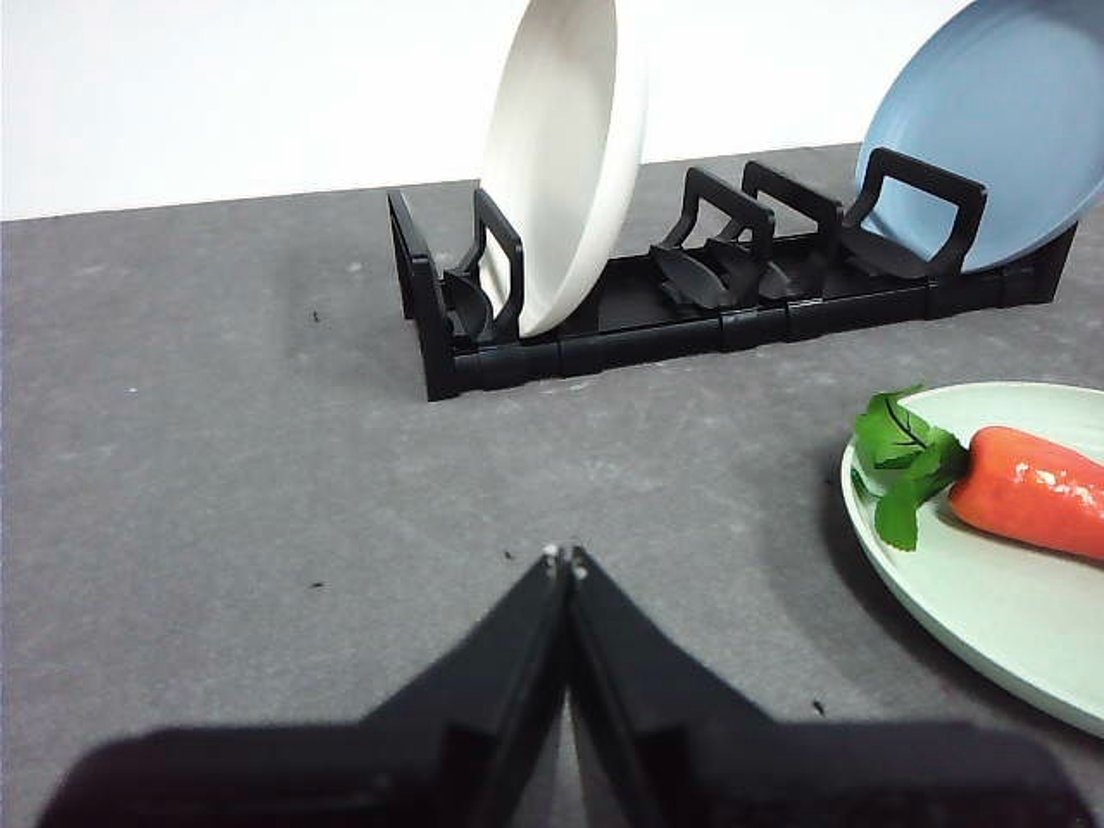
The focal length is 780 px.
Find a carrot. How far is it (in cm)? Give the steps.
Pixel: (1028, 490)
Opposite edges: (1022, 541), (1050, 441)
Apparent size = sqrt((1050 - 1022)^2 + (541 - 441)^2) = 104 px
Physical size: about 3.9 cm
Distance = focal length * physical size / apparent size = 780 * 3.9 / 104 = 29.2 cm
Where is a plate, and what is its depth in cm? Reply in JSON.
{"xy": [1013, 608], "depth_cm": 28.2}
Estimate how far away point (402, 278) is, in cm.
49.2
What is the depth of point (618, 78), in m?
0.333
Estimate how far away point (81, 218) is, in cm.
66.0
